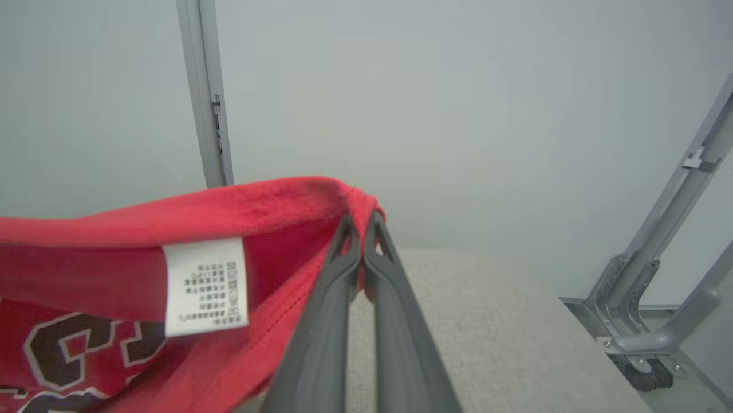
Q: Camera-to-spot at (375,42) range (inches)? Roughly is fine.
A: about 20 inches
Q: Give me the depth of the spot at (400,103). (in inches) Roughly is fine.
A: about 22 inches
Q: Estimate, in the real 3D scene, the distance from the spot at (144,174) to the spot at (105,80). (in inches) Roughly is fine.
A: about 8 inches
